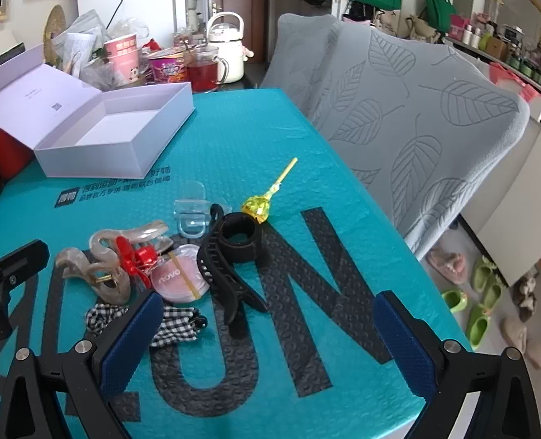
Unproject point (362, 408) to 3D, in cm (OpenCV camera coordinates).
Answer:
(6.4, 13.2, 13.2)

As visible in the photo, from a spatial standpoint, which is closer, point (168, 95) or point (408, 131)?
point (408, 131)

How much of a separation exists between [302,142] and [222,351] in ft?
0.958

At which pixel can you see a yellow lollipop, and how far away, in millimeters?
(263,201), 243 millimeters

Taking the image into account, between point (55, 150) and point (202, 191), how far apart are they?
260 millimetres

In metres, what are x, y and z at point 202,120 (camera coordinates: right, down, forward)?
(-0.119, -0.174, 0.411)

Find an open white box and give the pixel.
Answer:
[108, 142]

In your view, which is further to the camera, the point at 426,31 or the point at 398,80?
the point at 426,31

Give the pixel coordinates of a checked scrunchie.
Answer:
[166,325]

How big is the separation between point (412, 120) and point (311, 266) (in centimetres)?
32.3

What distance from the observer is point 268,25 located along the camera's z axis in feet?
9.791

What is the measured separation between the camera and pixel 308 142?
0.353 m

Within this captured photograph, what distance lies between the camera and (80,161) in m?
0.282

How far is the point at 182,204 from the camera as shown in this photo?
0.238 m

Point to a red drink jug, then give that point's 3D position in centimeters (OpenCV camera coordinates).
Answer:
[203,71], at (-14.9, -33.2, 48.7)

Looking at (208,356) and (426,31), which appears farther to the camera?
(426,31)

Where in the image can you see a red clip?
(137, 258)

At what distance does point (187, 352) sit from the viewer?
6.47 inches

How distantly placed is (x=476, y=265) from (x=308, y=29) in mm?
1418

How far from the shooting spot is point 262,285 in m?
0.208

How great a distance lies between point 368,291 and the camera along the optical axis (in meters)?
0.197

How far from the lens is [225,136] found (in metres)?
0.369

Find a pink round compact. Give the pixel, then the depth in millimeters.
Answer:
(177, 280), 195 millimeters
